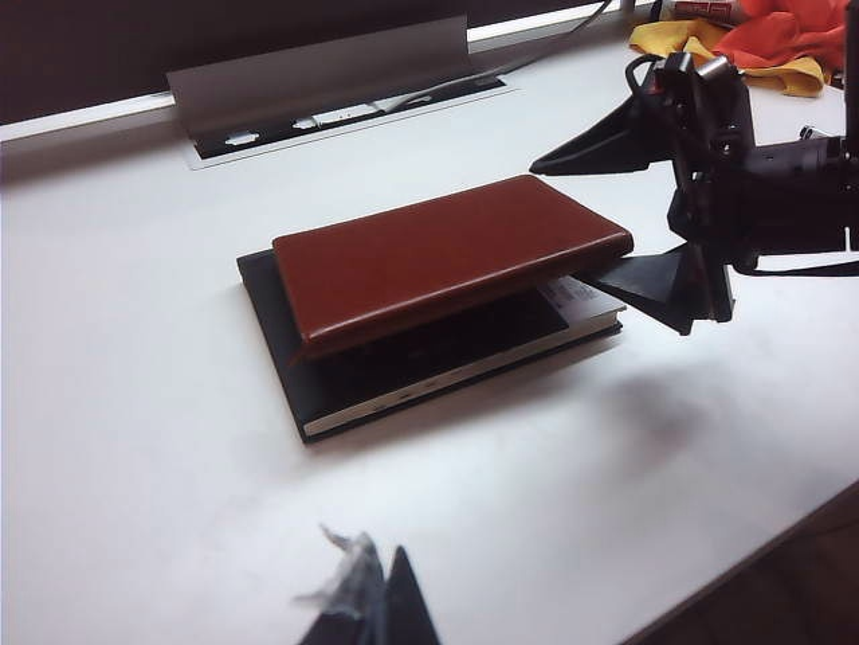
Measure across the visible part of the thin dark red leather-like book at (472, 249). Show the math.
Physical size ≈ 23.4 cm
Endpoints: (289, 299), (599, 215)
Apparent size = √((599 - 289)² + (299 - 215)²) = 321 px
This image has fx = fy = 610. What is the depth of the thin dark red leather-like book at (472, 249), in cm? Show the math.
Depth = focal length × physical size / apparent size = 610 × 23.4 / 321 = 44.5 cm
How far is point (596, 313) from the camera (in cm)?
43.2
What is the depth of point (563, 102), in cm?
71.9
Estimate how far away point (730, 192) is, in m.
0.31
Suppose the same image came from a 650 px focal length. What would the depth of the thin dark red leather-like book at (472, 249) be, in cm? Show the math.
Depth = focal length × physical size / apparent size = 650 × 23.4 / 321 = 47.4 cm
